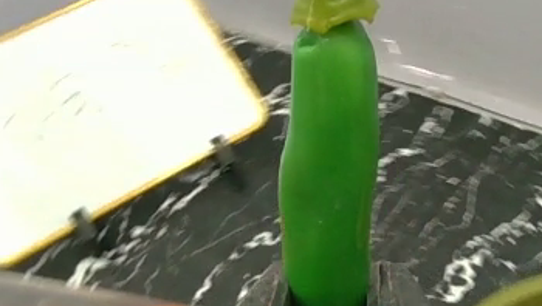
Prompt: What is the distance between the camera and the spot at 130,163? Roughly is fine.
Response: 0.68m

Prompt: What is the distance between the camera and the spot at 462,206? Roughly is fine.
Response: 0.57m

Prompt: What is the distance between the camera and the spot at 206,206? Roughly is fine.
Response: 0.67m

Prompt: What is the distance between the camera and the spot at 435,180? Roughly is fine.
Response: 0.60m

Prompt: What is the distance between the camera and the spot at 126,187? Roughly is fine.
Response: 0.67m

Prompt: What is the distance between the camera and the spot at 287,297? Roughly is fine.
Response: 0.12m

